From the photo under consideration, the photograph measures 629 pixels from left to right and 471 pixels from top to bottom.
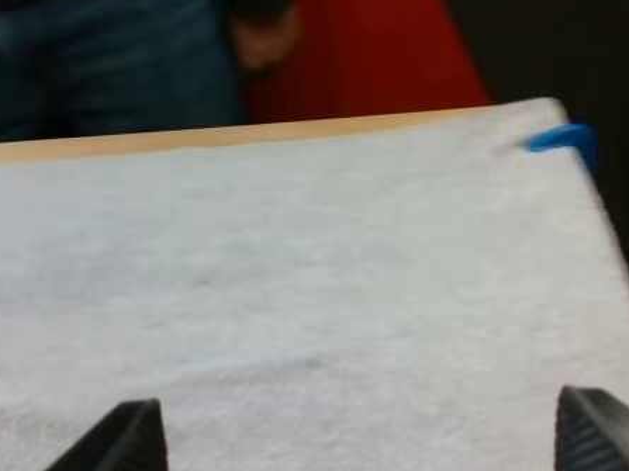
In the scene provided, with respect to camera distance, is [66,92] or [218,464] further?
[66,92]

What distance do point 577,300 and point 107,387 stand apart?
31.0 cm

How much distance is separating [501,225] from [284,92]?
43.6 centimetres

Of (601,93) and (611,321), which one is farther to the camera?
(601,93)

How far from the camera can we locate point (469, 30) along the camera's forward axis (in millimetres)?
993

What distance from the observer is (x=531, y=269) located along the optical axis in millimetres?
596

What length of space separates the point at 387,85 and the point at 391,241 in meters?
0.430

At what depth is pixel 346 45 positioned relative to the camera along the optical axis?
0.991 metres

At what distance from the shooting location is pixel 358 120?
2.577 ft

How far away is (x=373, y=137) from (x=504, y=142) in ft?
0.370

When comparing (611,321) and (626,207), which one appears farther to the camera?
(626,207)

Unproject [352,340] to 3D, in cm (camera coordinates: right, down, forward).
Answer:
(2.5, 6.9, 55.5)

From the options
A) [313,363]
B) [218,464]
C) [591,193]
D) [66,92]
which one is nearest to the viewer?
[218,464]

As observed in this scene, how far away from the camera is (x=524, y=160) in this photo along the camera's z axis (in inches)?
27.84

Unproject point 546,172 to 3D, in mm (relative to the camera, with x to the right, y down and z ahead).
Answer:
(186, -51, 691)

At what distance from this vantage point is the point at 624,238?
1.132 m

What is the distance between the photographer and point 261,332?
569 mm

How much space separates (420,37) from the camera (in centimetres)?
99.7

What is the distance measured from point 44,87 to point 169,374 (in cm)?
42.2

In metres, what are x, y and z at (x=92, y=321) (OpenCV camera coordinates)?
(-0.154, 0.060, 0.593)

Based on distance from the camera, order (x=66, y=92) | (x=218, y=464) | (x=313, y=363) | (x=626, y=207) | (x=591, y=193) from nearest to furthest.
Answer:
(x=218, y=464) → (x=313, y=363) → (x=591, y=193) → (x=66, y=92) → (x=626, y=207)

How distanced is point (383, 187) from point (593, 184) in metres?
0.164

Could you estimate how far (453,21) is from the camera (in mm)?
989
